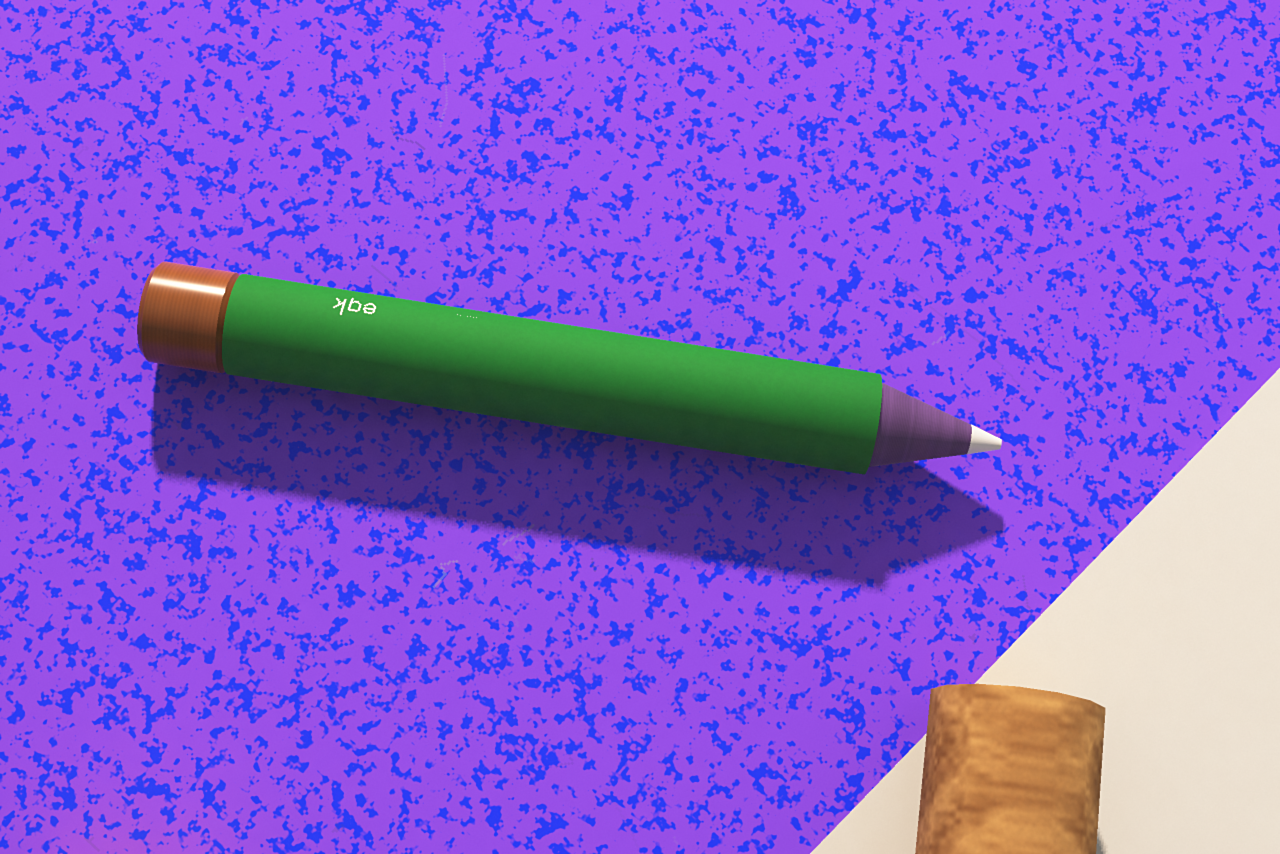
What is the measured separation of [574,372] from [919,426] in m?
0.052

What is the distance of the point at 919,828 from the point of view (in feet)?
0.821

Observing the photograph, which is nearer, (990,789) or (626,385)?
(990,789)

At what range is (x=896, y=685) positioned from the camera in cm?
27.0

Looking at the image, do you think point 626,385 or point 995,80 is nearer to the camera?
point 626,385

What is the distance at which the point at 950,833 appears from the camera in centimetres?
24.3

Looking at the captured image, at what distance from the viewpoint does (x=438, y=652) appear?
10.57 inches

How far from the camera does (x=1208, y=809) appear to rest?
0.267m

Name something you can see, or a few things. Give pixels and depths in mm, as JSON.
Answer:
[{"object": "marker", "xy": [540, 371], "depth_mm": 266}]

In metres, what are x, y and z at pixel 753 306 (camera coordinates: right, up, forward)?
(0.018, 0.019, 0.286)

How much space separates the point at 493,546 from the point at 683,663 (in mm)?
34

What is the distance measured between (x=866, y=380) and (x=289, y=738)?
101 millimetres

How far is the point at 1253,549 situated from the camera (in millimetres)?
278

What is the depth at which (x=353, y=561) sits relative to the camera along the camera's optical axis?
0.892 ft

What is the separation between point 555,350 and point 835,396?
0.042 meters

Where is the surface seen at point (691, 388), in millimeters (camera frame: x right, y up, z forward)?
(8, 6, 266)

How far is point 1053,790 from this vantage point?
0.241m

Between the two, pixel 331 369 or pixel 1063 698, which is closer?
pixel 1063 698
